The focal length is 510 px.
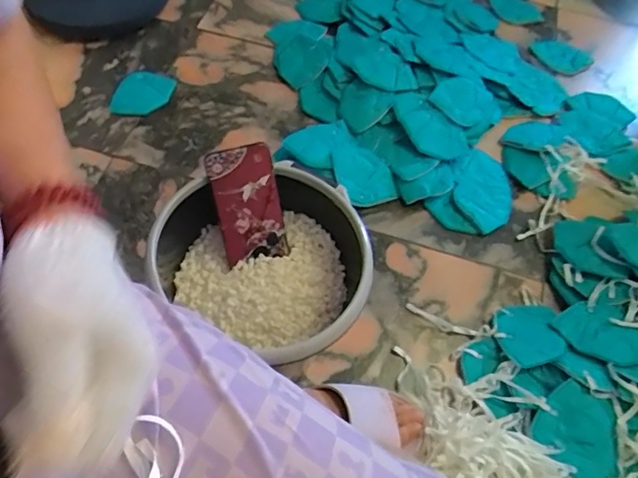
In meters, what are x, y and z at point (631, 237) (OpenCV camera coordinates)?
(0.500, -0.004, 0.864)

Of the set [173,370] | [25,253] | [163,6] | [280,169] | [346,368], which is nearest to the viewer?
[25,253]

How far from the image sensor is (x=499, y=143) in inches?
40.29

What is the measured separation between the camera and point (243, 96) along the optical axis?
40.25 inches

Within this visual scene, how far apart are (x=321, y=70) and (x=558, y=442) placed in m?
0.780

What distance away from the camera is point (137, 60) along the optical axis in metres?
1.055

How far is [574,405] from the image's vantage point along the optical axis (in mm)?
738

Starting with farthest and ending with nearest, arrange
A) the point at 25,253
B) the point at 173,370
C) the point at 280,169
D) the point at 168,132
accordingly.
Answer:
the point at 168,132, the point at 280,169, the point at 173,370, the point at 25,253

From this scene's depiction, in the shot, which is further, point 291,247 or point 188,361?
point 291,247

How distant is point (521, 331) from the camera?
2.638 feet

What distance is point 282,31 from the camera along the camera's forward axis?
3.704ft

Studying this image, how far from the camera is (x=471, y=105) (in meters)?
1.010

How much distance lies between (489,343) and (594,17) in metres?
0.879

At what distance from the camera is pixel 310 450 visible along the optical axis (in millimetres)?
312

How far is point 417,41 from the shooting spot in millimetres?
1090

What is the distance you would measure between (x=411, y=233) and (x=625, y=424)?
405 mm

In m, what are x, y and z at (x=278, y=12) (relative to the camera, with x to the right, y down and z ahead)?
(-0.098, -0.535, 1.182)

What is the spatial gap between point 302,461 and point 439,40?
100.5cm

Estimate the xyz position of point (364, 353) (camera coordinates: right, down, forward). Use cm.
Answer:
(6.7, 17.5, 78.2)

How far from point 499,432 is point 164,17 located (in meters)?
1.054

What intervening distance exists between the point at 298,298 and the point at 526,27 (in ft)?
3.250

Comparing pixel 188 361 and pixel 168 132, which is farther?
pixel 168 132

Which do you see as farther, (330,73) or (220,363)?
(330,73)
